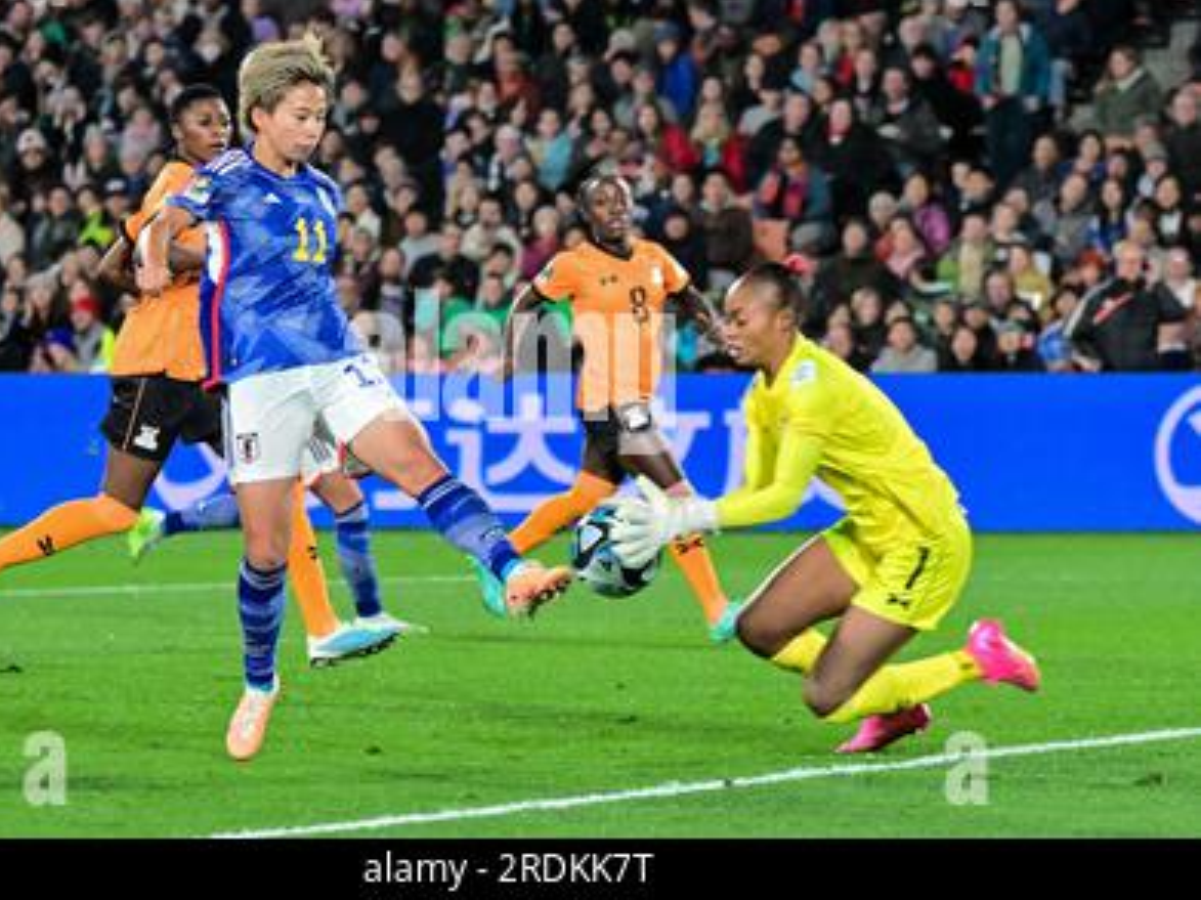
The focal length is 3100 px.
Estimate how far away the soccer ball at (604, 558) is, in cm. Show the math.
Edge pixels: (582, 516), (640, 591)
True span ≈ 31.1 cm
Span in pixels = √((640 - 582)² + (591 - 516)²) = 95 px
Distance = focal length · true span / span in pixels = 3100 · 31.1 / 95 = 1014.8 cm
